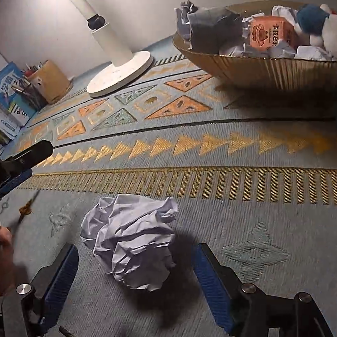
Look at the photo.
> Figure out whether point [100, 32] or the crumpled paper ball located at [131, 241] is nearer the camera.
The crumpled paper ball located at [131, 241].
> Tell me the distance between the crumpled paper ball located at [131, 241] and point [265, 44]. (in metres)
0.234 metres.
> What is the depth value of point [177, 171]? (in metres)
0.184 metres.
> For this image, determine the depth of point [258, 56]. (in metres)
0.151 metres.
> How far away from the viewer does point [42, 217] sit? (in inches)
8.8 inches.
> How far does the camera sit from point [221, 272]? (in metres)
0.079 metres.
